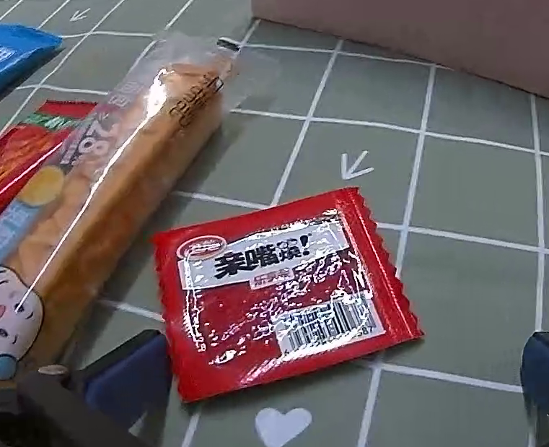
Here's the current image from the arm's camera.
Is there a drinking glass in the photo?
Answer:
No, there is no drinking glass in view.
Compute the depth difference, pixel (80, 183) minus pixel (446, 403).
Answer:
2.4 cm
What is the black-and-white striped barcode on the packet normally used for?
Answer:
It is scanned to identify the product, such as at a shop checkout.
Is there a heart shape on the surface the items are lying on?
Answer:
Yes, there is a pale heart shape on the surface.
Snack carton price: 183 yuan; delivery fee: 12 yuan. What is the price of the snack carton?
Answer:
183 yuan
how far away is the small red packet near (282, 294) from the camera in this shot
Answer:
15.7 cm
Next: pixel (287, 299) or the pink box near (448, 12), which is closer to the camera?
Answer:
Pixel (287, 299)
